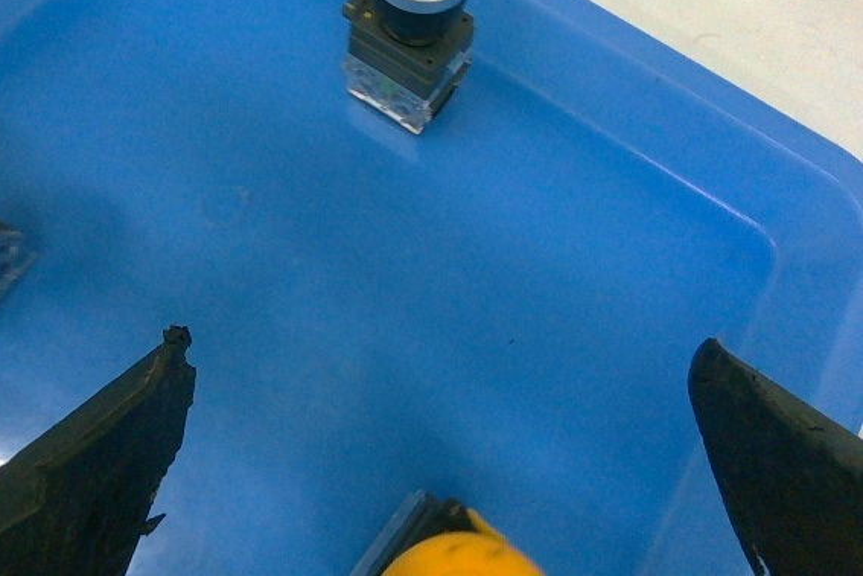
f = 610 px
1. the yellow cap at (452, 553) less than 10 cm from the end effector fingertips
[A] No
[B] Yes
B
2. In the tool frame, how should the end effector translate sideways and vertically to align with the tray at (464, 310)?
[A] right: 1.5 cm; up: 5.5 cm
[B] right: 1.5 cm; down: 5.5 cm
B
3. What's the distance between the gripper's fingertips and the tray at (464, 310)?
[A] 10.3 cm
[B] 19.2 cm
A
